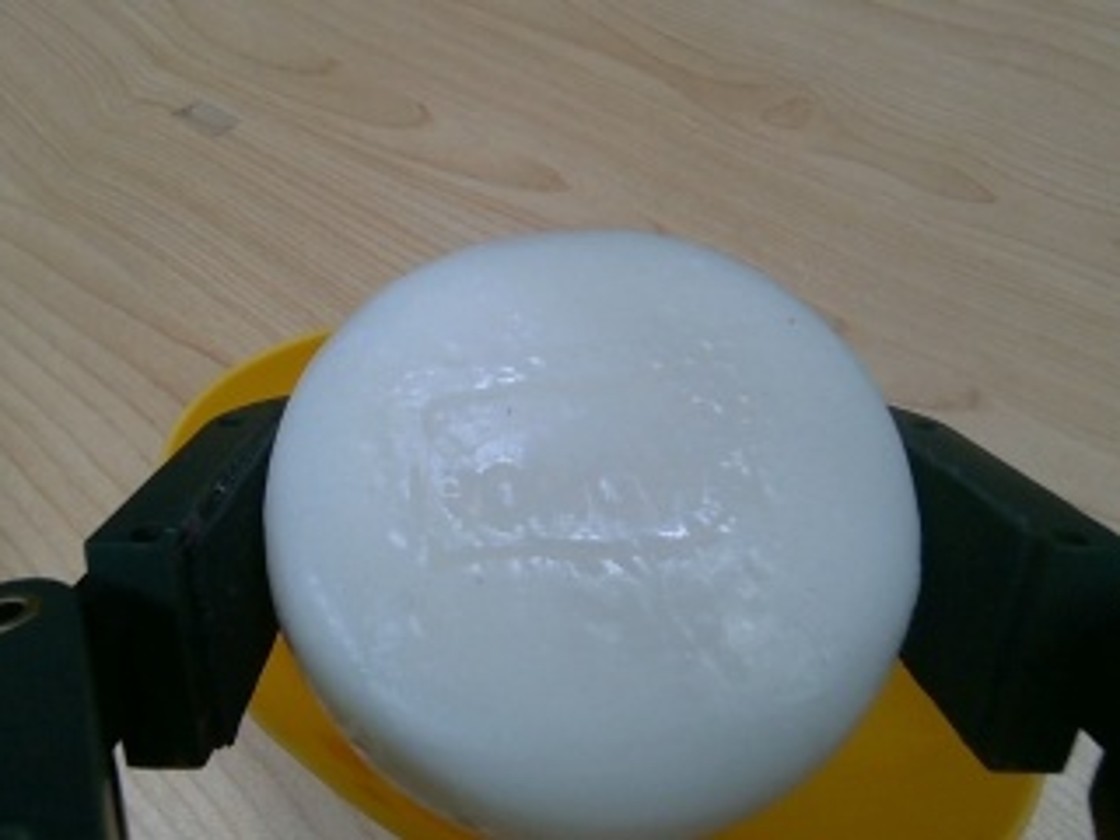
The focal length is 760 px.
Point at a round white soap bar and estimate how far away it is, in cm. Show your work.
Position in the image: (593, 505)
Edge pixels: (267, 535), (915, 535)
Size in pixels = 915 − 267 = 648 px
Physical size ≈ 6.2 cm
Depth = focal length × physical size / size in pixels = 760 × 6.2 / 648 = 7.3 cm
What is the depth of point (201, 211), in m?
0.221
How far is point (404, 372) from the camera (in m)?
0.077
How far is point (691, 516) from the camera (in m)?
0.069
